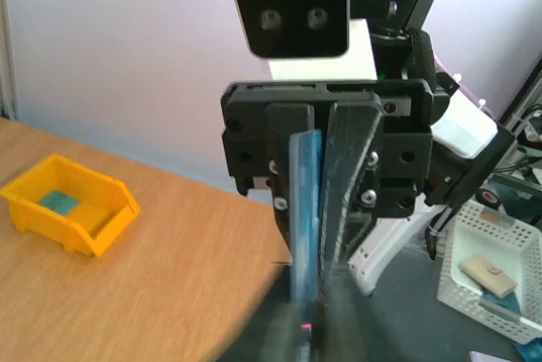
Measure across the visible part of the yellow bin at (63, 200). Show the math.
True size ~ 13.2 cm
Opposite edges: (52, 239), (83, 167)
Size in the image = sqrt((83 - 52)**2 + (239 - 167)**2) = 78 px
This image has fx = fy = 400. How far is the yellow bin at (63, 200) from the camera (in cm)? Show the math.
Distance from the camera = focal length * true size / size in the image = 400 * 13.2 / 78 = 67.7 cm
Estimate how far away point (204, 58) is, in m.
0.768
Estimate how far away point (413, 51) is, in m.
0.265
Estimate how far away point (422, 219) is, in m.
0.543
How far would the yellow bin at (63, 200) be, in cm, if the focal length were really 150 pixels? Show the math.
Distance from the camera = focal length * true size / size in the image = 150 * 13.2 / 78 = 25.4 cm
